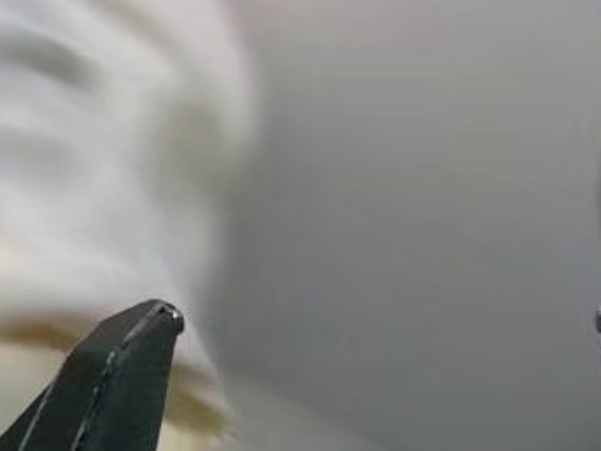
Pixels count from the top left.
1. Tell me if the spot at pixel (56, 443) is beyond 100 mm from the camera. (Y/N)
N.
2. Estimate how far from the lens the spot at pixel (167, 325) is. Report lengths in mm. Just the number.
108
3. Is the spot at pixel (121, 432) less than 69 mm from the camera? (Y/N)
N.
